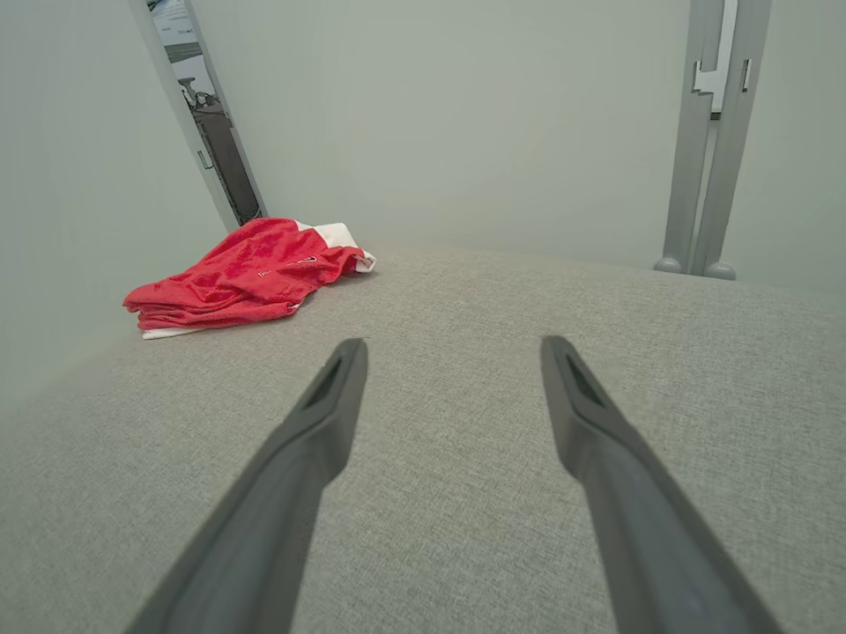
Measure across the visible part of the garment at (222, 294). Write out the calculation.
Real size ~ 24.6 cm
Edge pixels: (144, 337), (346, 226)
Size in pixels = sqrt((346 - 144)**2 + (337 - 226)**2) = 230 px
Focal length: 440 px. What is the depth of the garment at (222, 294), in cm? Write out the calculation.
Distance = focal length * real size / size in pixels = 440 * 24.6 / 230 = 47.1 cm
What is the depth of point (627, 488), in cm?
7.0
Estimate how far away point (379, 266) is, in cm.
47.9
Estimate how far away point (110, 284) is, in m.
0.766
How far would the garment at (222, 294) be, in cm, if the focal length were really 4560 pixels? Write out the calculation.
Distance = focal length * real size / size in pixels = 4560 * 24.6 / 230 = 487.7 cm
